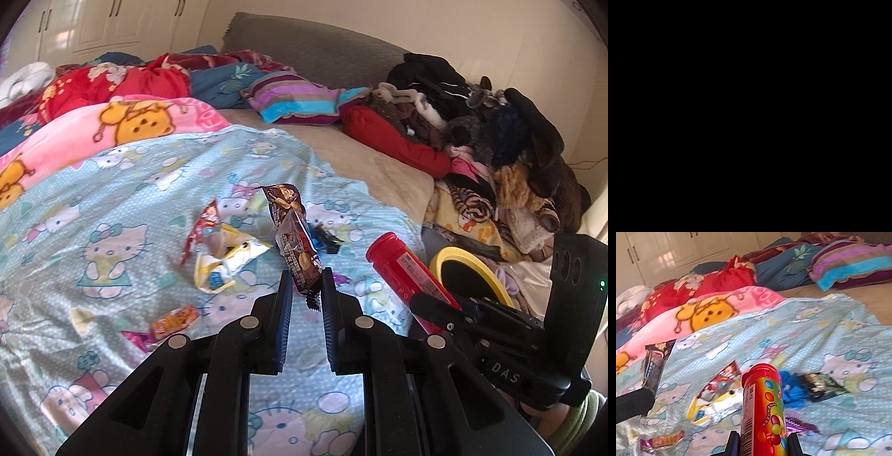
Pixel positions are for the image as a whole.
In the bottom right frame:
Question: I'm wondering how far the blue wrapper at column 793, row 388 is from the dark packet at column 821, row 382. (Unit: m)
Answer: Roughly 0.041m

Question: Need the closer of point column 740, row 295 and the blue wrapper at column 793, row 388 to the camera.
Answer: The blue wrapper at column 793, row 388

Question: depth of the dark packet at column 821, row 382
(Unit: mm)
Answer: Roughly 285mm

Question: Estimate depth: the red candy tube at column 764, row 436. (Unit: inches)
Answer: Roughly 3.9in

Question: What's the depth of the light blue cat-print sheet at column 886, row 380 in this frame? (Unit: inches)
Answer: Roughly 10.6in

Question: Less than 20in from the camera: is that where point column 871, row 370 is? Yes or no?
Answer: Yes

